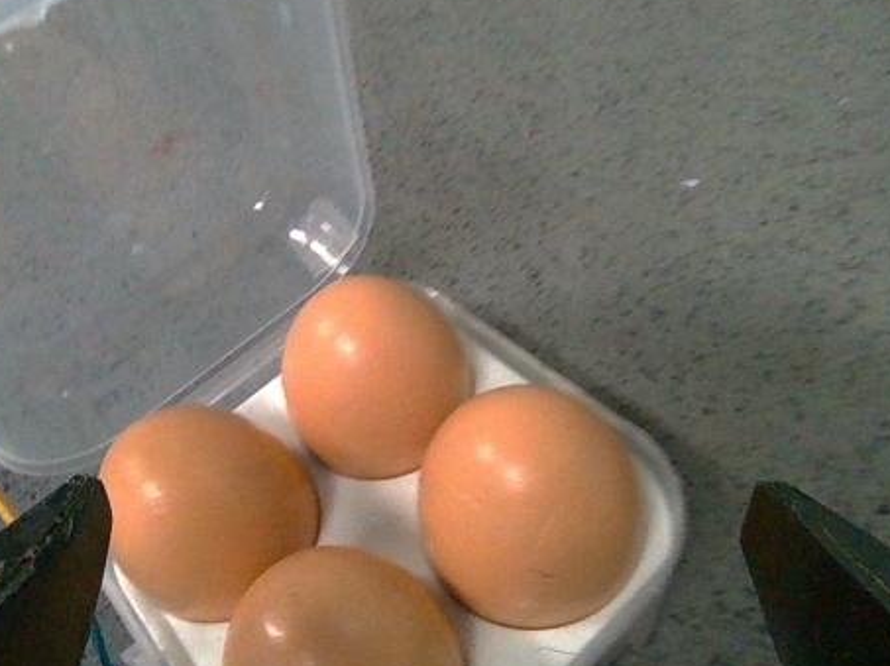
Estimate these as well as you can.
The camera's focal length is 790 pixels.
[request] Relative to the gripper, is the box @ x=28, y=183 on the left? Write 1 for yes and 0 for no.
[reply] 1
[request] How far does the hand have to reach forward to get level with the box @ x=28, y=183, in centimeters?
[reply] 5
